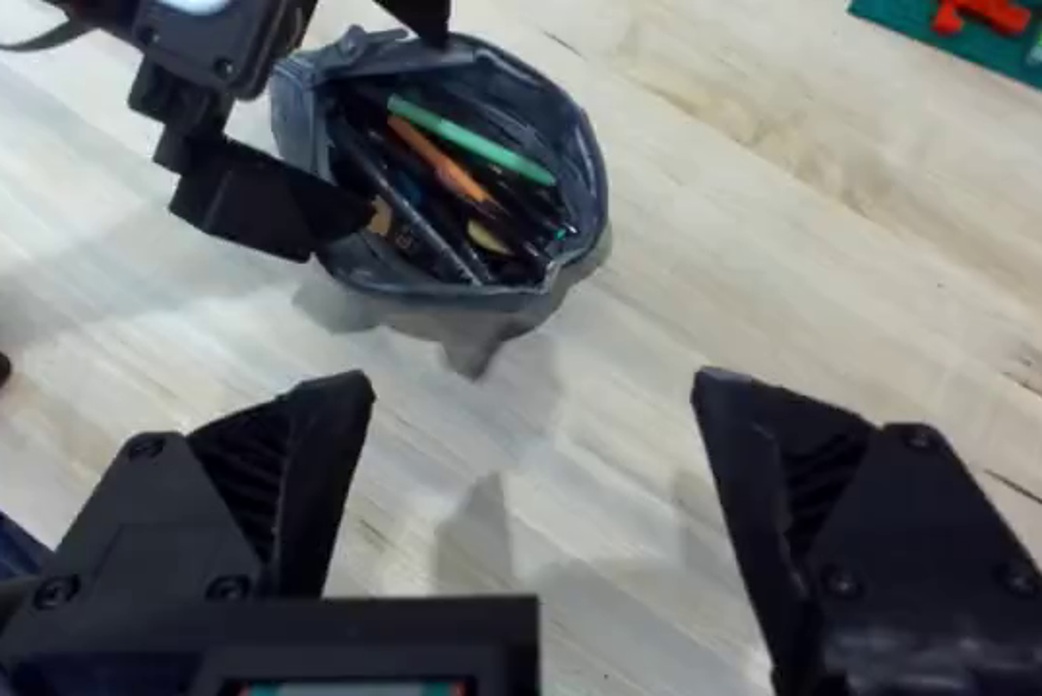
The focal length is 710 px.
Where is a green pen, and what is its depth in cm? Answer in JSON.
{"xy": [471, 138], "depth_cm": 42.6}
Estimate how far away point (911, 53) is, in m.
0.48
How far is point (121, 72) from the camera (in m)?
0.49
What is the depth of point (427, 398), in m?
0.44
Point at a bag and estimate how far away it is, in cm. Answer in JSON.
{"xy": [566, 185], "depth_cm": 41.2}
